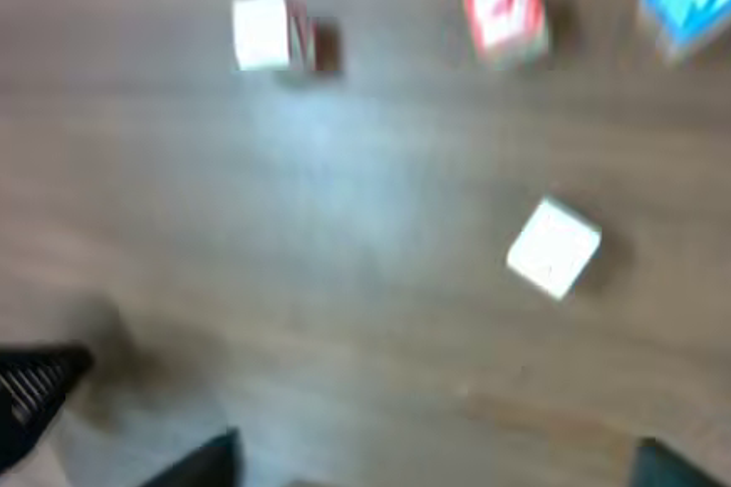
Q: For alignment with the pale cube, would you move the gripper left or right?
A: right
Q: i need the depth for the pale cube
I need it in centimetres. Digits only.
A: 23.1
